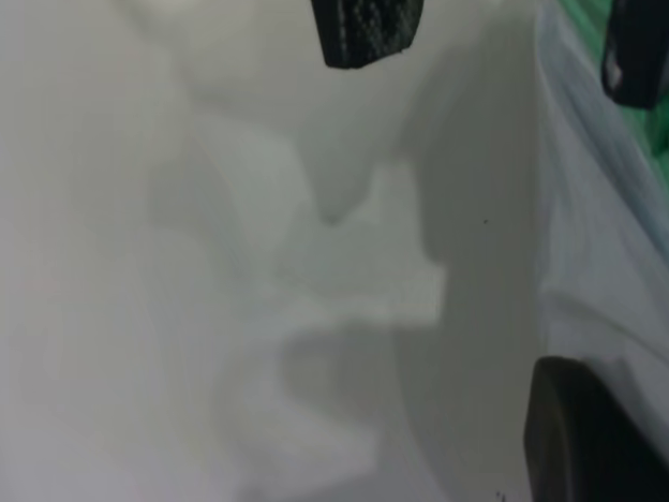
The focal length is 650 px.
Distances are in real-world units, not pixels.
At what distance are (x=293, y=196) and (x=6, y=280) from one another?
95mm

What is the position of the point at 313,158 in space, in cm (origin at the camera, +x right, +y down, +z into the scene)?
(-0.7, -3.0, 21.4)

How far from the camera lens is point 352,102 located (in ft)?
0.70

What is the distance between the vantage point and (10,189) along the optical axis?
217 mm

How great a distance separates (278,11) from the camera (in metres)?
0.22

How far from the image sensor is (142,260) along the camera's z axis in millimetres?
213

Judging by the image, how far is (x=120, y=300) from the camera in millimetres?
212

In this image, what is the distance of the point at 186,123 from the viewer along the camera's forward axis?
21.9 centimetres

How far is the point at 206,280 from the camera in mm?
211

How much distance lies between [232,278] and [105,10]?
10.0 centimetres

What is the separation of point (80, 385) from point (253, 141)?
0.10 metres

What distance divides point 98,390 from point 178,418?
0.03m

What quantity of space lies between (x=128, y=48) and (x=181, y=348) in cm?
10.3

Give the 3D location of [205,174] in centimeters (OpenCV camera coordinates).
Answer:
(-4.2, -2.5, 21.6)

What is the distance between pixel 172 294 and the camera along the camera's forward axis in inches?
8.30

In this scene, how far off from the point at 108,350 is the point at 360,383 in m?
0.08

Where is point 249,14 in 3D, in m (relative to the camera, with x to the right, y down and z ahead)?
(-0.028, -0.079, 0.221)

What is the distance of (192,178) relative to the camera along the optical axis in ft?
0.71
